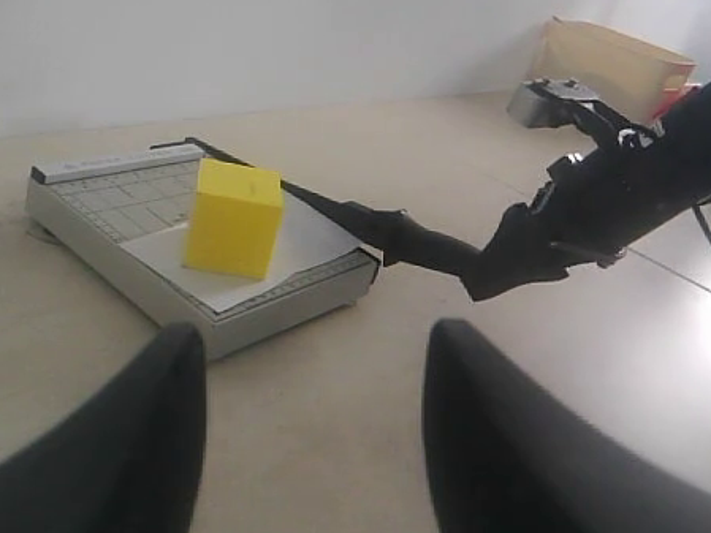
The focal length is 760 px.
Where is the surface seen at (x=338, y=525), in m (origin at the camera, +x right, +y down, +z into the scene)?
(-0.010, 0.141, 0.433)

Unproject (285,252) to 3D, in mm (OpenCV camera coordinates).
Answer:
(-54, -11, 591)

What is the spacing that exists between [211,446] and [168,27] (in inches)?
19.50

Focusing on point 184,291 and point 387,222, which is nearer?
point 184,291

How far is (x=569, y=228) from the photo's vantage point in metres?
0.482

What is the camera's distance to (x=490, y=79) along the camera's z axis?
1362 mm

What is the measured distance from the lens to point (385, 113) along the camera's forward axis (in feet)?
3.593

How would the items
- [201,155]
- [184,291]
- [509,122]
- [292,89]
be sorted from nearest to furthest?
[184,291]
[201,155]
[292,89]
[509,122]

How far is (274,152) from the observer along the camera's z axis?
85.1 cm

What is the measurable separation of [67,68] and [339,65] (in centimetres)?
41.6

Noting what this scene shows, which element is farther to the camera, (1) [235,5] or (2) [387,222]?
(1) [235,5]

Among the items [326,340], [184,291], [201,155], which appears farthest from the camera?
[201,155]

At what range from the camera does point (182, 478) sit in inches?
4.59

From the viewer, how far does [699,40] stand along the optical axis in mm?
2043

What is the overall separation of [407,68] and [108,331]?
77.4 centimetres

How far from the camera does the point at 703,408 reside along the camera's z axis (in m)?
0.644

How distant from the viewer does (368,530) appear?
43.6 cm

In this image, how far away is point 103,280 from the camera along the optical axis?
1.821ft

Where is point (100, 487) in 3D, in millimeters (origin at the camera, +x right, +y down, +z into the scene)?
(-24, 21, 73)

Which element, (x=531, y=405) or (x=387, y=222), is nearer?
(x=531, y=405)

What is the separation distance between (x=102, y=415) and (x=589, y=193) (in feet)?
1.431

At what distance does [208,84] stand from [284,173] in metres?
0.157

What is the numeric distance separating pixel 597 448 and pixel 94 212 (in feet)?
1.732
